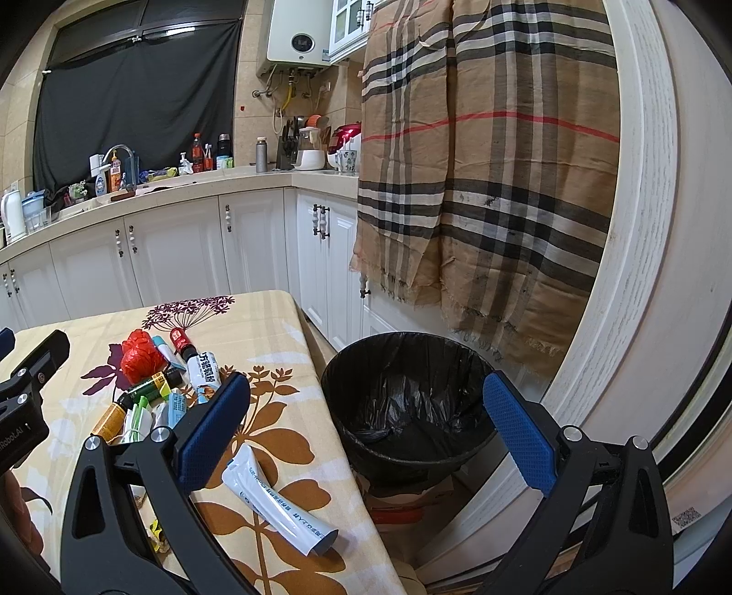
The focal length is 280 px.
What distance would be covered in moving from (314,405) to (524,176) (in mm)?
379

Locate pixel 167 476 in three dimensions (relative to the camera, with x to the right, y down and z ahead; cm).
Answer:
(-4.9, 4.5, 4.5)

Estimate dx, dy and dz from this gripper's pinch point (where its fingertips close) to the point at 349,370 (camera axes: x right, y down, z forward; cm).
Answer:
(-3.1, 9.1, 33.6)

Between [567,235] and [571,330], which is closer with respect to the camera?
[567,235]

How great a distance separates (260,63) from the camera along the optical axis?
3.617ft

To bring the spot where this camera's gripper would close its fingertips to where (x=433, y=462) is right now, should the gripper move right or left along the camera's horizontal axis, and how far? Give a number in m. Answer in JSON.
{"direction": "right", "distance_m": 0.073}

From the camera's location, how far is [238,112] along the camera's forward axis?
129.1cm

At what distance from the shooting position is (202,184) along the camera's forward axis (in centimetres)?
92.6

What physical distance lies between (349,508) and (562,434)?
0.565 ft

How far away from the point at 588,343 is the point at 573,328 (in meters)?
0.204

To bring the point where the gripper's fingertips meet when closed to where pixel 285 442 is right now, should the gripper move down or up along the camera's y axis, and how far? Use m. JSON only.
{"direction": "down", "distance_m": 0.094}

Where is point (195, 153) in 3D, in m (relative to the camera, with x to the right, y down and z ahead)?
(-1.021, -0.841, 1.294)

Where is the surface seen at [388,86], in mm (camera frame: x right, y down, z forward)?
(44, -441, 478)

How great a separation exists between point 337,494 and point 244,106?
6.020ft

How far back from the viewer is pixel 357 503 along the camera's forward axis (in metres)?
0.171

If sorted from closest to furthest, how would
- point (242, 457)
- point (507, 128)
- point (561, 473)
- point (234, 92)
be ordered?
point (561, 473) < point (242, 457) < point (507, 128) < point (234, 92)

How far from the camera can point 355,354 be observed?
474 millimetres

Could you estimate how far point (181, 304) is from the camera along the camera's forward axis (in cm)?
41.5

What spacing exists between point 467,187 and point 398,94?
0.256 m

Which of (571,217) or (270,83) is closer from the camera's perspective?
(571,217)

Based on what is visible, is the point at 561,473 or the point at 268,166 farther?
the point at 268,166

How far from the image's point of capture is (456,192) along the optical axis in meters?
0.423

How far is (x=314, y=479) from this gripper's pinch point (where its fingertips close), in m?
0.132

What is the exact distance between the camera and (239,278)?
3.952 ft

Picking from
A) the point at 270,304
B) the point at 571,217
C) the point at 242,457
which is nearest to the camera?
the point at 242,457

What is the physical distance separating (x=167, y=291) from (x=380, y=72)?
3.806 feet

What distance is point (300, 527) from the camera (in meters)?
0.129
